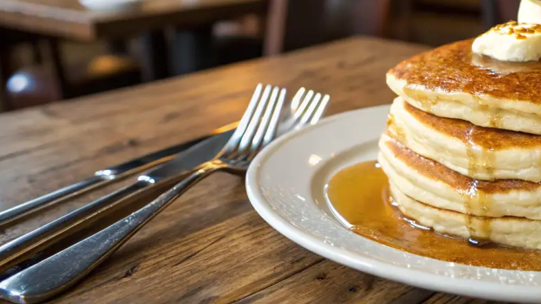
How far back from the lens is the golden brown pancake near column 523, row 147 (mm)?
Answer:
Estimated at 319 mm.
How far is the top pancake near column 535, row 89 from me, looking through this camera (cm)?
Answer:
I'd say 32.2 cm.
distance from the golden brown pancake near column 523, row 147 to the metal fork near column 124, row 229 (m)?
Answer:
They're about 0.164 m apart.
